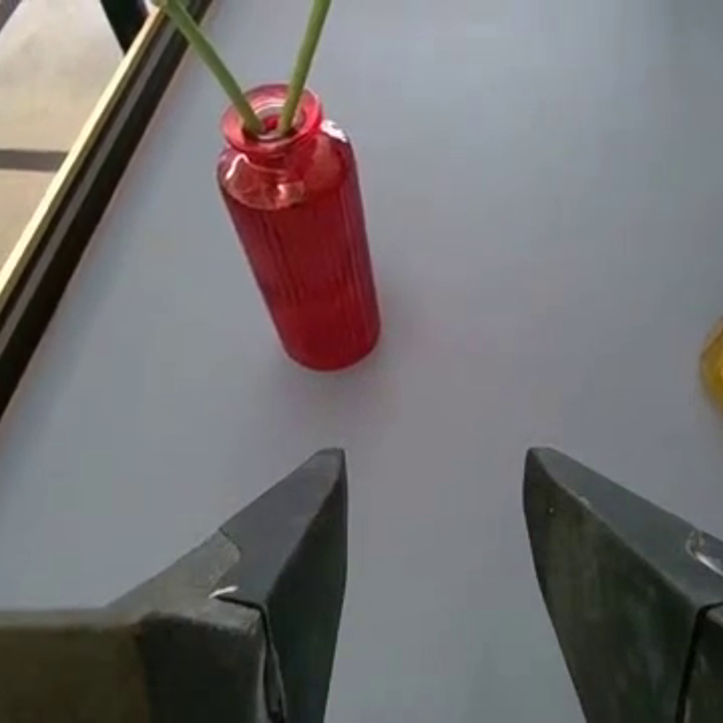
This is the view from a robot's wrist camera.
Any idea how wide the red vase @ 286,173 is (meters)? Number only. 0.048
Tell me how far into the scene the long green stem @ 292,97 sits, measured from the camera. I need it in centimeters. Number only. 21.2
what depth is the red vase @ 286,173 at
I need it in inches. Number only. 9.0
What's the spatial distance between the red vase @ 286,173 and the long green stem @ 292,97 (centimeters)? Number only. 2.6
